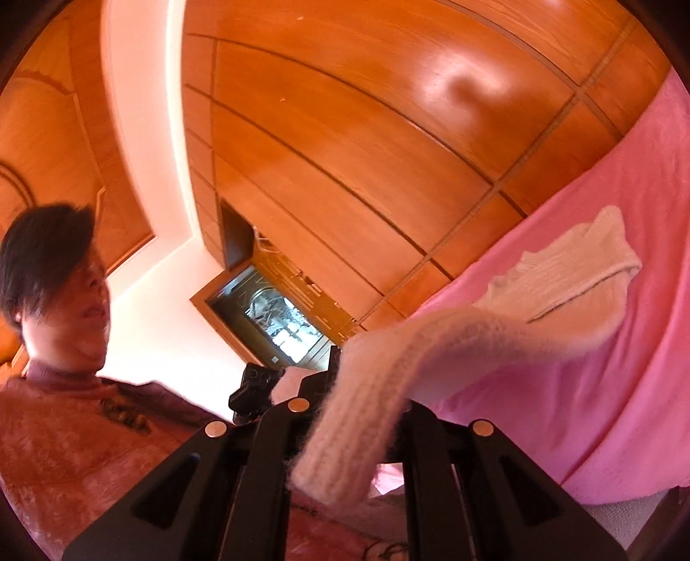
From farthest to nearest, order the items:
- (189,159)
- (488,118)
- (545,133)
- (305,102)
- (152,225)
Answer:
(152,225)
(189,159)
(305,102)
(488,118)
(545,133)

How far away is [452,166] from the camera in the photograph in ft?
1.98

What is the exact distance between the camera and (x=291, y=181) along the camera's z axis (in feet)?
3.36

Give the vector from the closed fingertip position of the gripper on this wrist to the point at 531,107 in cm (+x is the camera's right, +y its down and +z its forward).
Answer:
(40.5, -42.8, 24.0)

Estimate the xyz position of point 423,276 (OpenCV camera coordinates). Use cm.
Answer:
(28.1, -4.0, 91.7)

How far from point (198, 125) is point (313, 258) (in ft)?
3.44

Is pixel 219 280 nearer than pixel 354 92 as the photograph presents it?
No

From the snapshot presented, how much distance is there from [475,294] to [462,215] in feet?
0.80

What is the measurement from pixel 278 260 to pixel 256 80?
1.62 m

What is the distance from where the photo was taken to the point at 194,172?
152.5cm

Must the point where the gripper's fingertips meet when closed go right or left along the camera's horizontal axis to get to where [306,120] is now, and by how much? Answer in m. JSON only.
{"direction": "left", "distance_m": 0.127}

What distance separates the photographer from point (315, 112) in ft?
2.40

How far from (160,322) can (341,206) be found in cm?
207.7

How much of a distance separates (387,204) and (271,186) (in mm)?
592

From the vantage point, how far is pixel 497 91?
0.40 metres

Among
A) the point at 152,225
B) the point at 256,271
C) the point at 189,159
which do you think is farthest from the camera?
the point at 256,271

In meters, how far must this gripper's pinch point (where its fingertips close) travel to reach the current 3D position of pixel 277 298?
2.75

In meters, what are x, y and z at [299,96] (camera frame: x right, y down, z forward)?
(-0.148, -0.635, 0.717)

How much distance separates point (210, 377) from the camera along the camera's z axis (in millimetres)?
1988

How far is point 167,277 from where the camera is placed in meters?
2.19

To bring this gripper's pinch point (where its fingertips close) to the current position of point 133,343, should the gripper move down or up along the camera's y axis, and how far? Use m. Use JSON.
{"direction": "down", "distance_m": 0.472}

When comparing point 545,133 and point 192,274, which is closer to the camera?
point 545,133

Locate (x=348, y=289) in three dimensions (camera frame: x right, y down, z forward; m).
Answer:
(0.020, 0.008, 1.273)

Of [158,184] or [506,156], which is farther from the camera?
[158,184]

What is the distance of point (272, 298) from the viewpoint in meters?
2.76

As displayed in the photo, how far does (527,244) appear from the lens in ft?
1.51

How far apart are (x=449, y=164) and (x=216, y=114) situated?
1.13 metres
